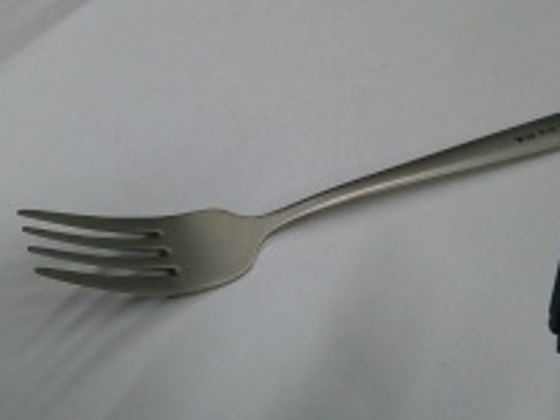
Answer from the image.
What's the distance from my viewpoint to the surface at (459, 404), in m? ~0.152 meters
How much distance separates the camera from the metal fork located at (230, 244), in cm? ~16.5 centimeters
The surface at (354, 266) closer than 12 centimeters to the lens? No
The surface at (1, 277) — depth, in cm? ~14.6 centimeters
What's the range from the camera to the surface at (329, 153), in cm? ~19.2 centimeters
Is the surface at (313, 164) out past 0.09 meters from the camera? Yes
